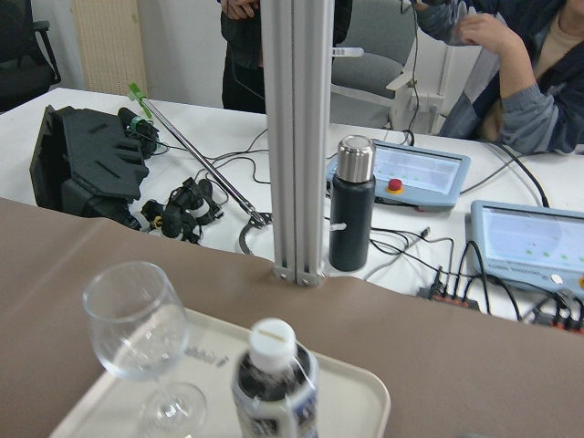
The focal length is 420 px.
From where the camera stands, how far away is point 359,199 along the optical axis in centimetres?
51.5

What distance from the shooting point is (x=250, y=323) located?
1.581ft

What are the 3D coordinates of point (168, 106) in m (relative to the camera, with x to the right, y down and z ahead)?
(-0.297, -0.265, 1.004)

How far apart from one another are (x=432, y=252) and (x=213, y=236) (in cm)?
36.6

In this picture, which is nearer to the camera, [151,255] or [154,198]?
[151,255]

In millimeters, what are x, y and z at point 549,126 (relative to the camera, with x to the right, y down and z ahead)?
(530, -189, 870)

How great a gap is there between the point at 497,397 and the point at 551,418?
0.047 meters

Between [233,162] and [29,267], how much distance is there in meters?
0.458

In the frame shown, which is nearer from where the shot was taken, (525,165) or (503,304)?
(503,304)

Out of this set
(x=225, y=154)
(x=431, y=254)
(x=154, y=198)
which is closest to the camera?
(x=431, y=254)

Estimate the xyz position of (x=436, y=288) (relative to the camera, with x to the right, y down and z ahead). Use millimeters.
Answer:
(203, 101, 596)

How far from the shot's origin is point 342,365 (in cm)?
41.9

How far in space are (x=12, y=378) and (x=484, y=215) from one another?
707 millimetres

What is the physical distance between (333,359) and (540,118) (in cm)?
73.1

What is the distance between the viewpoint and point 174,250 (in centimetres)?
57.6

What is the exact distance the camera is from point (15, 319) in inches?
18.86

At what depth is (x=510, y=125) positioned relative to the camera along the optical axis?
89.2 cm

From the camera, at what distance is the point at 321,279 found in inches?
20.45

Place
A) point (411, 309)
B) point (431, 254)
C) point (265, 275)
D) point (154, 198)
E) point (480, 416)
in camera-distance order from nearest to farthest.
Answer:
1. point (480, 416)
2. point (411, 309)
3. point (265, 275)
4. point (431, 254)
5. point (154, 198)

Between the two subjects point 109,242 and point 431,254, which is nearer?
point 109,242

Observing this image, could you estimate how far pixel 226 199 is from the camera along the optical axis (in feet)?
2.620

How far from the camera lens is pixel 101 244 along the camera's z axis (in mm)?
585

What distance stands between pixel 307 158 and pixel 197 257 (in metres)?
0.224
